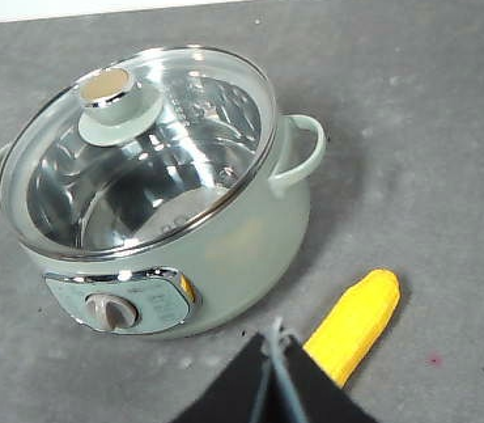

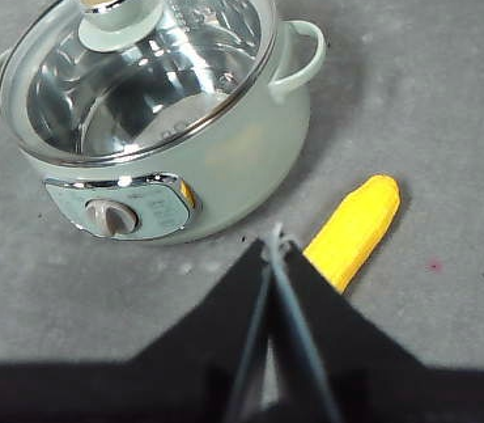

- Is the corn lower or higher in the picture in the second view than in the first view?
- Higher.
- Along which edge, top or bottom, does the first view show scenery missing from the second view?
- Top.
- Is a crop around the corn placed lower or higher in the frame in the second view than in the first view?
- Higher.
